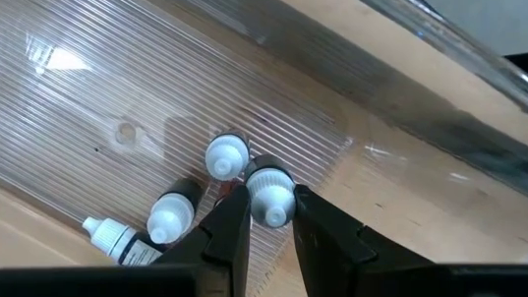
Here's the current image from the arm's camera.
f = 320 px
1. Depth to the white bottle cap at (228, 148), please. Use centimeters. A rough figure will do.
Around 14 centimeters
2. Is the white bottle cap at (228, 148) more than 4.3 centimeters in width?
No
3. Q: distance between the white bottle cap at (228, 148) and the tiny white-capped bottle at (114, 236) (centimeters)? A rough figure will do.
Around 8 centimeters
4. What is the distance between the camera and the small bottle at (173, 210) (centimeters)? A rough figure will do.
Around 14 centimeters
